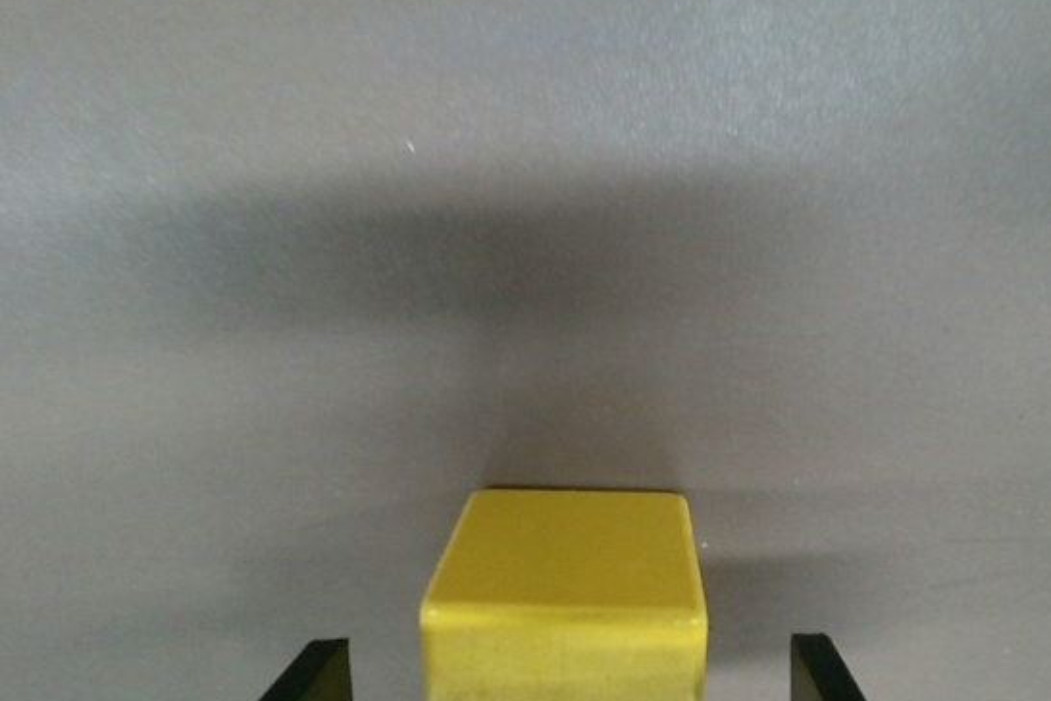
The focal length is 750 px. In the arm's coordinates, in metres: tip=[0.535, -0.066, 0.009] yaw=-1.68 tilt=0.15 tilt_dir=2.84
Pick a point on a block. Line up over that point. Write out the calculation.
Block: at (563, 682)
Going straight down, the gripper lands at: (571, 649)
Error right in the image ≈ 0.002 m
Error up in the image ≈ 0.019 m (as if seen from straight overhead; perspective puts the point's pixel below the landing spot)
Image right, in the arm's axes = (cos(yaw), sin(yaw)) = (cos(-1.68), sin(-1.68)) = (-0.109, -0.994)
Image up, in the arm's axes = (-sin(yaw), cos(yaw)) = (0.994, -0.109)
Move = error right · image right + error up · image up = 0.002 · (-0.109, -0.994) + 0.019 · (0.994, -0.109) = (0.019, -0.004) m
Goal = tip + move = (0.535, -0.066) + (0.019, -0.004) = (0.554, -0.070) m
Distance to move = √(0.019² + (-0.004)²) = 0.019 m
Lined up already (within 0.02 m)? 0.019 < 0.02, so yes
